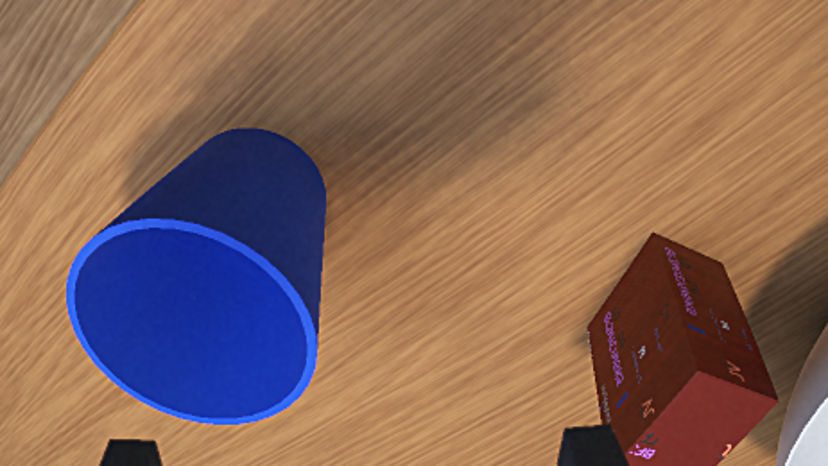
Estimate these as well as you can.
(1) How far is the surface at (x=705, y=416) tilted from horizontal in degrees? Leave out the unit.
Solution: 0
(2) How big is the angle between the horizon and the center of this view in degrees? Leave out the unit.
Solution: 57
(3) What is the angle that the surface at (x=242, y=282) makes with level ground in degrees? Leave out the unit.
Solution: 82
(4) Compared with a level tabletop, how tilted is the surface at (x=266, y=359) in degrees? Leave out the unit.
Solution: 82
